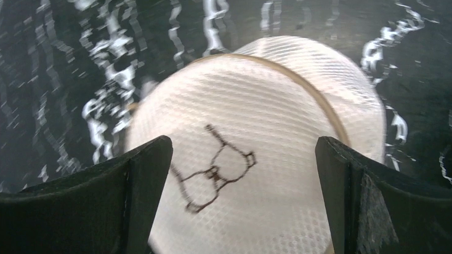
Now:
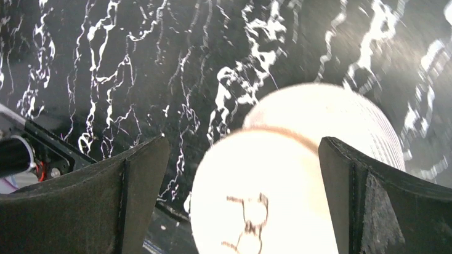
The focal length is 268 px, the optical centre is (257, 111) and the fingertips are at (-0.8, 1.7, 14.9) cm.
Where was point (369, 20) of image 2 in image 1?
[201, 5]
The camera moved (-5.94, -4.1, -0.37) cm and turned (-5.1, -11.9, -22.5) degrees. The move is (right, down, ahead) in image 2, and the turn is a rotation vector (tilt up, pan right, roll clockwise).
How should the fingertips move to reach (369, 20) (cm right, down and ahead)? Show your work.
In image 1: (201, 5)
Lens distortion: small
Corrected for the turn = (201, 5) rotated by (5.1, 11.9, 22.5) degrees = (306, -26)
Shift in x = 306 − 369 = -63 px
Pixels from centre = 306 − 257 = 49 px
Depth = (focal length × move right − pixels from centre × move ahead) / shift = (268 × (-5.94) − 49 × (-0.37)) / (-63) = (-1591.92 − (-18.13)) / (-63) = -1573.79 / (-63) = 25.0 cm
Right of the camera = (x − centre x) × depth / focal length = (369 − 257) × 25.0 / 268 = 10.4 cm
Down from the camera = (y − centre y) × depth / focal length = (20 − 111) × 25.0 / 268 = -8.5 cm
Offset = (right, down, depth) − fingertips = (10.4, -8.5, 25.0) − (-0.8, 1.7, 14.9) = (11.2, -10.2, 10.1) cm
Is that point where the fingertips would close? no
